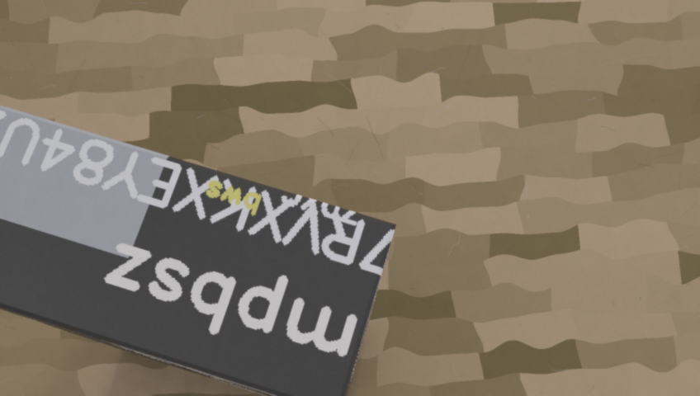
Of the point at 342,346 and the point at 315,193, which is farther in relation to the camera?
the point at 315,193

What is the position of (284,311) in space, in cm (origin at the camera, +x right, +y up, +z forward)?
(-1.2, -2.1, 15.4)

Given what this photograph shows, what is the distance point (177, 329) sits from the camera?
153 millimetres

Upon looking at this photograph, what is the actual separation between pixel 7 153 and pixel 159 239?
0.04m

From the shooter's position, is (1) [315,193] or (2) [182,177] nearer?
(2) [182,177]

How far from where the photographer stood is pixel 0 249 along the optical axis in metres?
0.16

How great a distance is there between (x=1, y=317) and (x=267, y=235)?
0.682ft

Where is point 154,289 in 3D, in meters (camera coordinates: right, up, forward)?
(-0.037, -0.017, 0.155)

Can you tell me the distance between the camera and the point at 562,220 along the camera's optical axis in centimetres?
33.5

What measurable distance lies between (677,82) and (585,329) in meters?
0.12

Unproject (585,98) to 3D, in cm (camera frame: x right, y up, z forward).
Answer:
(10.0, 4.2, 34.9)

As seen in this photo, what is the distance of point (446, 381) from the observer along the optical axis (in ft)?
1.04

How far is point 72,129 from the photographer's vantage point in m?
0.16

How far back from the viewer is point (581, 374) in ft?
1.05

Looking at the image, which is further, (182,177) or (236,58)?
(236,58)

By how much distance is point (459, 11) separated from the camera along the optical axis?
1.179 ft

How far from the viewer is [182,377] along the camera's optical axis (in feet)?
1.04

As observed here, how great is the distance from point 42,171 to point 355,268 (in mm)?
64

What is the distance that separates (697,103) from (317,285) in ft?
0.83

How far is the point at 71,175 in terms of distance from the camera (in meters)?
0.16

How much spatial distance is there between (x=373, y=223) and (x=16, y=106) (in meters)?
0.24
